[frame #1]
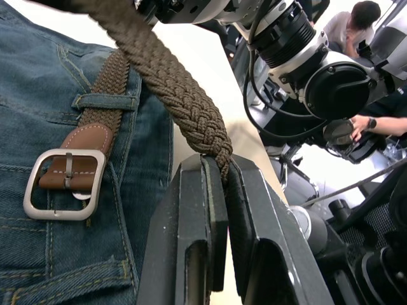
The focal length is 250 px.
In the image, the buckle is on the left.
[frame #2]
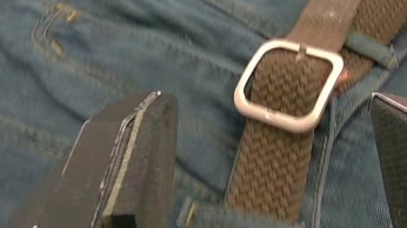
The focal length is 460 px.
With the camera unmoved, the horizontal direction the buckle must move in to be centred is left.
